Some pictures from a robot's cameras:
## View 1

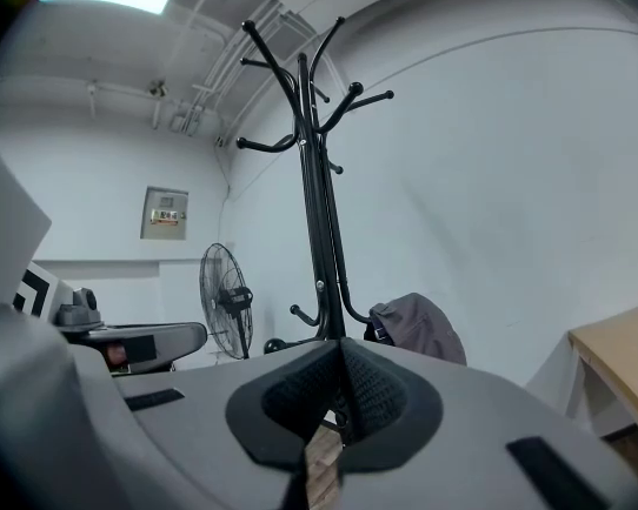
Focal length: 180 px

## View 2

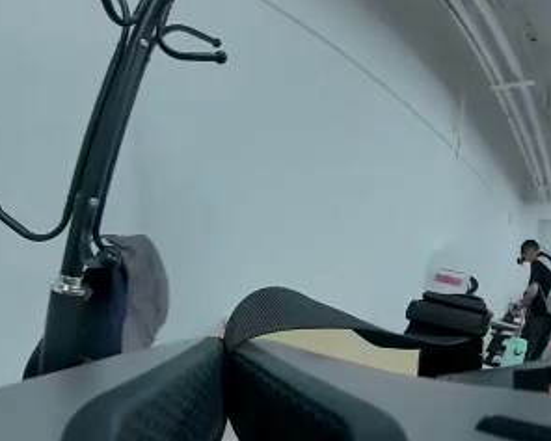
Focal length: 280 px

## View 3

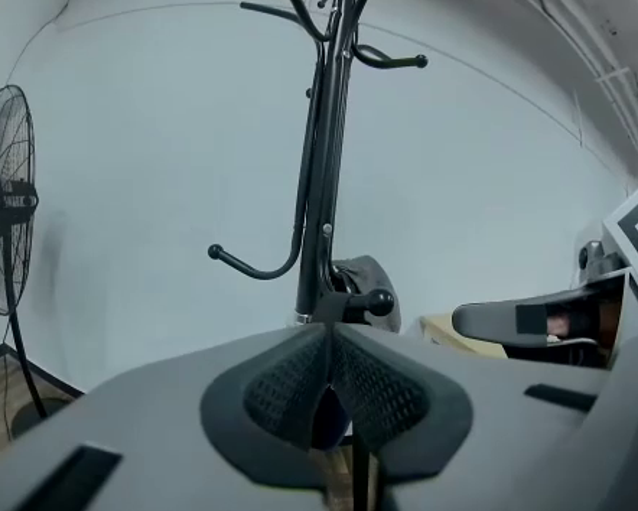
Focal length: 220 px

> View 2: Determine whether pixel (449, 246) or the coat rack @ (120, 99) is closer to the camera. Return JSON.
{"result": "coat rack @ (120, 99)"}
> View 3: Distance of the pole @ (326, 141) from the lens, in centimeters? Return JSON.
{"result_cm": 25.6}
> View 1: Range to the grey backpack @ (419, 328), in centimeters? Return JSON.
{"result_cm": 23.2}
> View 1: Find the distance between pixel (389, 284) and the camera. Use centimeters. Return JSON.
{"result_cm": 77.0}
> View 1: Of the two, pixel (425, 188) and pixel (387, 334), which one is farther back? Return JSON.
{"result": "pixel (425, 188)"}
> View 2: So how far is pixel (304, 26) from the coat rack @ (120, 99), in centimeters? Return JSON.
{"result_cm": 134.0}
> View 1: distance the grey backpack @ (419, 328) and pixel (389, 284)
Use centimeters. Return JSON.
{"result_cm": 56.6}
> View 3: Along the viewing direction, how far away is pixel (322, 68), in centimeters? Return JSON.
{"result_cm": 24.7}
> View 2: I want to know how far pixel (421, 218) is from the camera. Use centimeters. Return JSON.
{"result_cm": 206.6}
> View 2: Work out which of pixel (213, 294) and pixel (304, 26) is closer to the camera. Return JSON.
{"result": "pixel (213, 294)"}
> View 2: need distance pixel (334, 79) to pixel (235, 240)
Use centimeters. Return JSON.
{"result_cm": 103.5}
